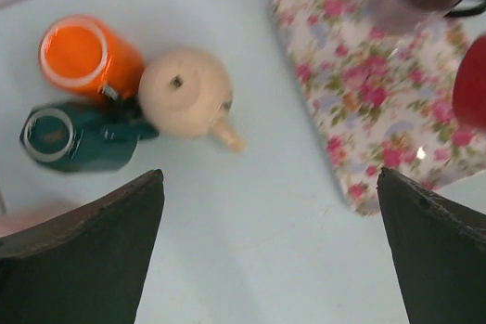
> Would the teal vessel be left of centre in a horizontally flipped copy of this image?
No
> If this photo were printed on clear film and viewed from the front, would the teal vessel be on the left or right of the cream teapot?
Left
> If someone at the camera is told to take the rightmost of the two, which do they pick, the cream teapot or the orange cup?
The cream teapot
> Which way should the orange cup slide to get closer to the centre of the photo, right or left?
Right
